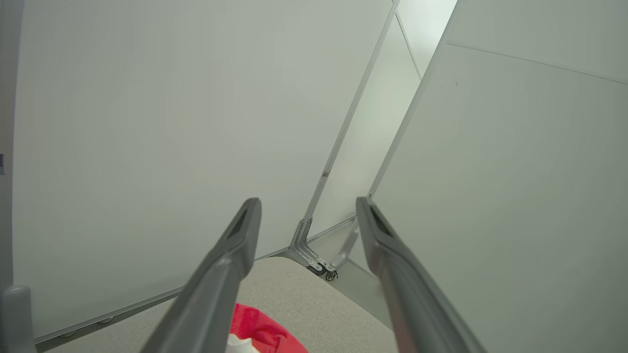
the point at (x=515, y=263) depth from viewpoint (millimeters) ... 693
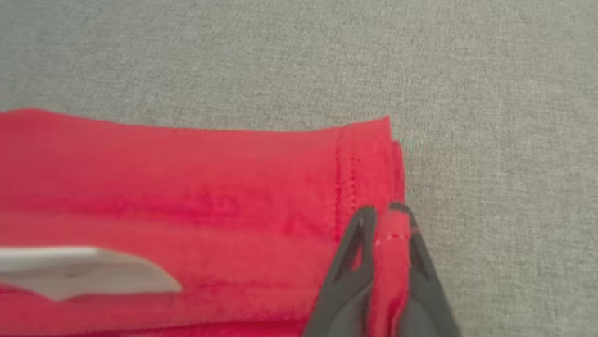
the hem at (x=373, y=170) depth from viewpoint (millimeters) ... 124
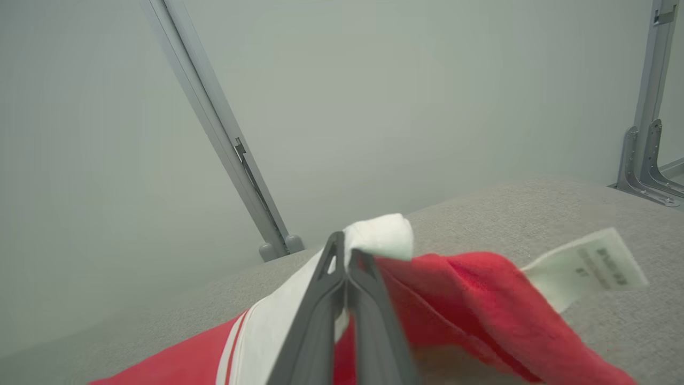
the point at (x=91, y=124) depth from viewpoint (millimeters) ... 516
